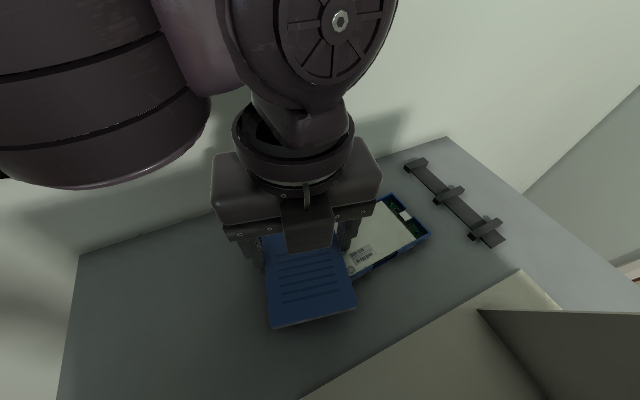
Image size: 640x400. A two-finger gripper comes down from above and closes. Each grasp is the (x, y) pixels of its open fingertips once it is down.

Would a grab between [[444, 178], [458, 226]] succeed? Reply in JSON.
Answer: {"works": true}

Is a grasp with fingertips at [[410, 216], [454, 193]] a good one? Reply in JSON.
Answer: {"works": false, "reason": "finger_hits_object"}

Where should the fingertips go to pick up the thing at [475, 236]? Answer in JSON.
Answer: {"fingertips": [[425, 207], [470, 189]]}

